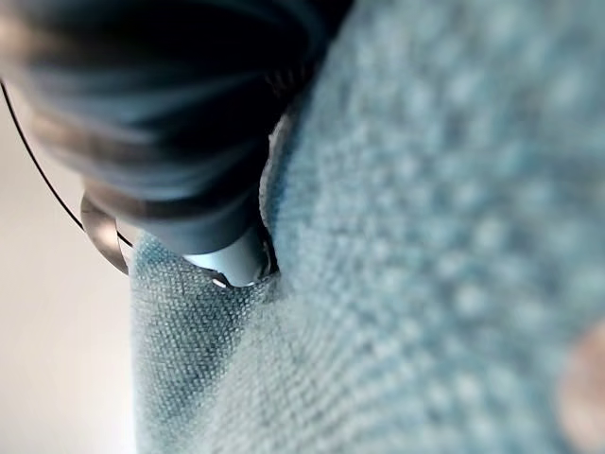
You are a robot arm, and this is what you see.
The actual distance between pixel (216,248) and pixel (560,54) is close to 0.08 m.
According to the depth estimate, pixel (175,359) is 0.10 m from the camera.
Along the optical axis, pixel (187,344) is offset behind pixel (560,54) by 0.07 m.
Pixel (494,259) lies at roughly 0.04 m from the camera.
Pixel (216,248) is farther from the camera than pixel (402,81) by 0.04 m.
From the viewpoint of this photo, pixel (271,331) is 0.09 m away.
